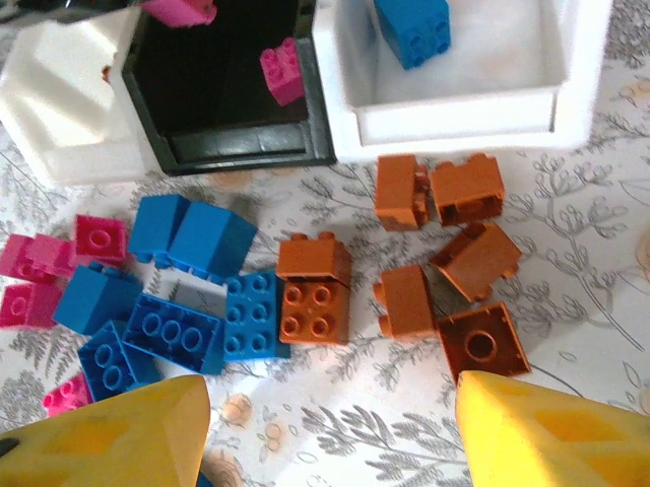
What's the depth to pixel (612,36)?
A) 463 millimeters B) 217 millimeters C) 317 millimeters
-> B) 217 millimeters
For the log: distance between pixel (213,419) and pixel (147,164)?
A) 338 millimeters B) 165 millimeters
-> B) 165 millimeters
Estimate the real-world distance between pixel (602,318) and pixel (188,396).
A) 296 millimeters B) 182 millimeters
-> B) 182 millimeters
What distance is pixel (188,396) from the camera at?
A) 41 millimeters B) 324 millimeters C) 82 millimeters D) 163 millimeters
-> C) 82 millimeters
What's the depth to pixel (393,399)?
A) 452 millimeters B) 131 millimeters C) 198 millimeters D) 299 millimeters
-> C) 198 millimeters
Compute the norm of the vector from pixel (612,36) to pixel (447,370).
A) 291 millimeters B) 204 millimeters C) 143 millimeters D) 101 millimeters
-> B) 204 millimeters
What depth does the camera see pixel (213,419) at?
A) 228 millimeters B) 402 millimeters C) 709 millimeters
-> A) 228 millimeters
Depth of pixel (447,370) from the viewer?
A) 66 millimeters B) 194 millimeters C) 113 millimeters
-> B) 194 millimeters
